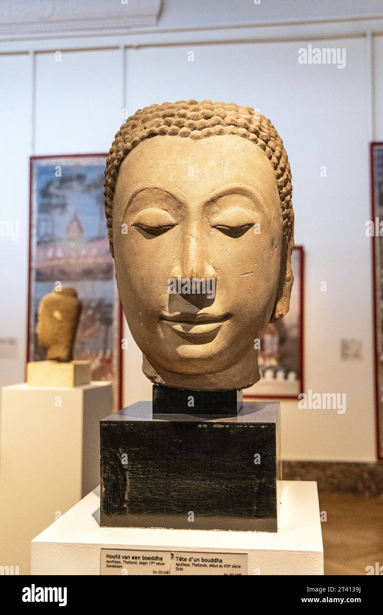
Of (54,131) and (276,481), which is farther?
(54,131)

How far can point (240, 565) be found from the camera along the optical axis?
205 cm

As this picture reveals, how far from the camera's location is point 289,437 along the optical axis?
595 cm

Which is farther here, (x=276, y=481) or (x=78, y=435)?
(x=78, y=435)

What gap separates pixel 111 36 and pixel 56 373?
12.0ft

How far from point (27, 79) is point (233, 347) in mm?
5140

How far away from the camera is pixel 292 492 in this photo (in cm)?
284

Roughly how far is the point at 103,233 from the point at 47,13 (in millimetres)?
2286

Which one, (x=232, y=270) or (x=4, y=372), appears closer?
(x=232, y=270)

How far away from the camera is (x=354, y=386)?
592 centimetres

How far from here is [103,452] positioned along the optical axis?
235 cm

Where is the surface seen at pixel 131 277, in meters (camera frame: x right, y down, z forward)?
(-0.24, -0.12, 2.36)

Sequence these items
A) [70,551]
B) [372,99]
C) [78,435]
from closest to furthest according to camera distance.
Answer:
[70,551], [78,435], [372,99]

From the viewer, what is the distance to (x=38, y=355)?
6.39 m

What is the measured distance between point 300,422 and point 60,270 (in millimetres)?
3035

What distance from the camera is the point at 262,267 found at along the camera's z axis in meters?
2.33

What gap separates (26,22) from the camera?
19.5 ft

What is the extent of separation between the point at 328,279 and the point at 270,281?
3.75 metres

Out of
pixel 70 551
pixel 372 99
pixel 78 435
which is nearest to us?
pixel 70 551

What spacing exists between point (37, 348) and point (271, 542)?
4725 millimetres

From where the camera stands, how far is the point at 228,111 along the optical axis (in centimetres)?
241

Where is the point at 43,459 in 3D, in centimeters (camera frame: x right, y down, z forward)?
(-110, 113, 433)

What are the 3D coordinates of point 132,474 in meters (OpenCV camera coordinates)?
(-0.24, 0.66, 2.31)
